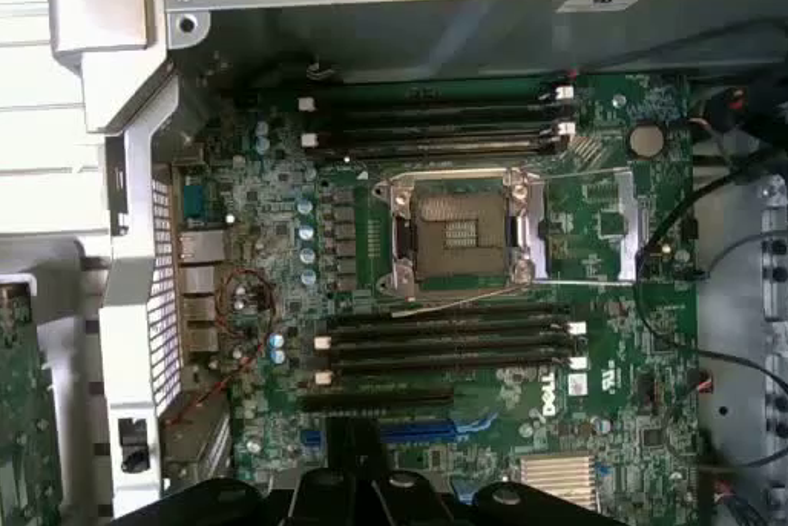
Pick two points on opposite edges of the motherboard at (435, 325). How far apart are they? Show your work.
Actual span ≈ 23.6 cm
Edge pixels: (433, 84), (437, 476)
Apparent span = sqrt((437 - 433)^2 + (476 - 84)^2) = 392 px
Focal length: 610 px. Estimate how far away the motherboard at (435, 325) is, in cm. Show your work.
Distance = focal length * actual span / apparent span = 610 * 23.6 / 392 = 36.7 cm
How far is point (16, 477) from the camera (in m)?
0.317
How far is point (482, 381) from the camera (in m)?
0.364
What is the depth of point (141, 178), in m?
0.224
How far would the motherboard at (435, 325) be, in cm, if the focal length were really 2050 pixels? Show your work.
Distance = focal length * actual span / apparent span = 2050 * 23.6 / 392 = 123.4 cm
